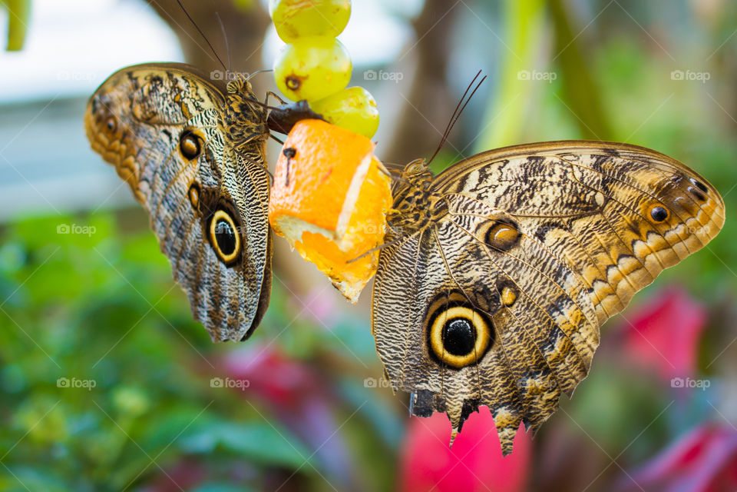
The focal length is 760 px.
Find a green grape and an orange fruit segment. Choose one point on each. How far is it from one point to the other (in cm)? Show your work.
Green grape: pixel (312, 68), depth ≈ 15.2 cm
Orange fruit segment: pixel (332, 202), depth ≈ 14.9 cm
Gap across the image ≈ 2.7 cm
Depth gap = 15.2 - 14.9 = 0.3 cm
Straight-line distance = sqrt(gap across the image^2 + depth gap^2) = sqrt(2.7^2 + 0.3^2) = 2.7 cm
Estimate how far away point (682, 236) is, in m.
0.203
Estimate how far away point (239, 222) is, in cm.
21.2
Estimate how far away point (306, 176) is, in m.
0.152
